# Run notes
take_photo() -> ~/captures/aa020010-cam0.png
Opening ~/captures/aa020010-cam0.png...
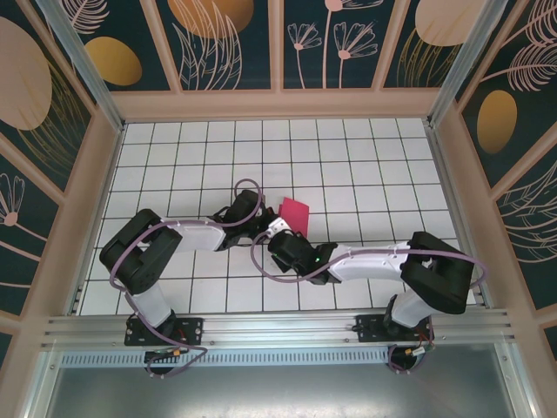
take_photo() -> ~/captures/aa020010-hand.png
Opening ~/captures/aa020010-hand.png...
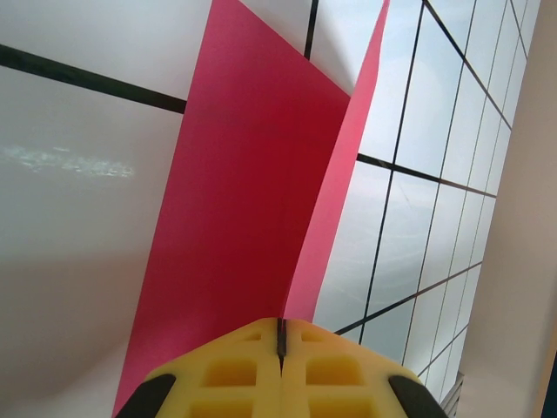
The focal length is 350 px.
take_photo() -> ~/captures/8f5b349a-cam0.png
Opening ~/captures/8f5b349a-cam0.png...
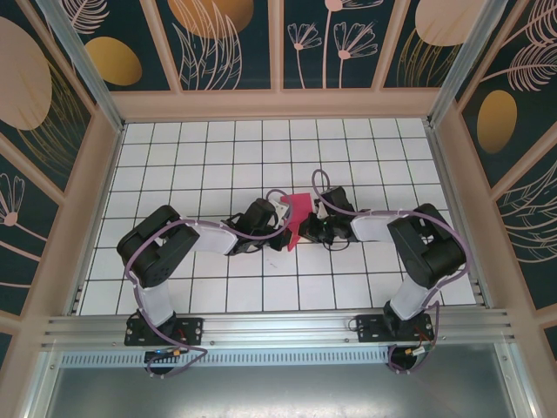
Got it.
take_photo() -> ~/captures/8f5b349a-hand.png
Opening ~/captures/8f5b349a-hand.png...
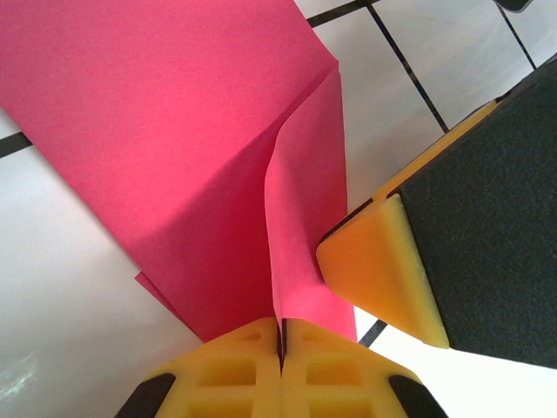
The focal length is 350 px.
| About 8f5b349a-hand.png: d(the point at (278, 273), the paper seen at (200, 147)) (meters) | 0.04 |
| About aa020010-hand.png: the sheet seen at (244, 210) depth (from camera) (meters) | 0.12 |
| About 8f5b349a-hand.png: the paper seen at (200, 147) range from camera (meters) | 0.10 |
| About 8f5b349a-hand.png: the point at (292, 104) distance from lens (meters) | 0.12 |
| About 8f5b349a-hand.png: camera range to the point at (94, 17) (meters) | 0.09 |
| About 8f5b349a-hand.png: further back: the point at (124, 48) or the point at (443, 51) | point at (443, 51) |
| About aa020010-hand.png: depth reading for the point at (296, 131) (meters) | 0.14 |
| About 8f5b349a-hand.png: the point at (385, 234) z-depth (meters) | 0.07 |
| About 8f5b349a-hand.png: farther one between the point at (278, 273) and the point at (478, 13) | point at (478, 13) |
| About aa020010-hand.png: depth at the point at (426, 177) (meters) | 0.26 |
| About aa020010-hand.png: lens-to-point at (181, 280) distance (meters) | 0.11 |
